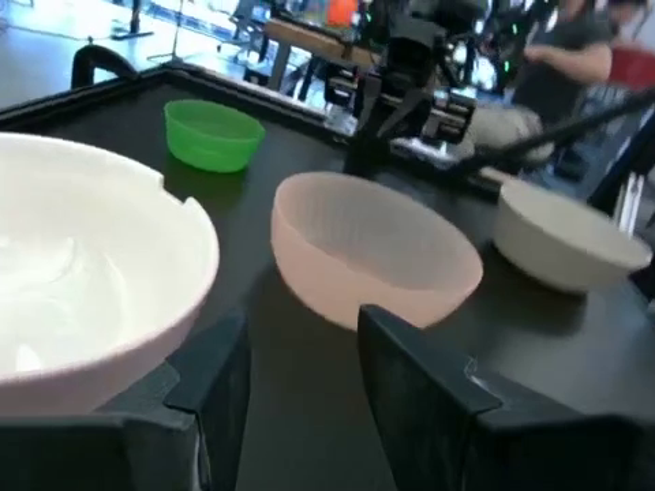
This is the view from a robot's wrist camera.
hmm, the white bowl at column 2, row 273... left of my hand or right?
I'm going with left.
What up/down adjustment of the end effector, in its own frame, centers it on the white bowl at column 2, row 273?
Go 0.046 m down.
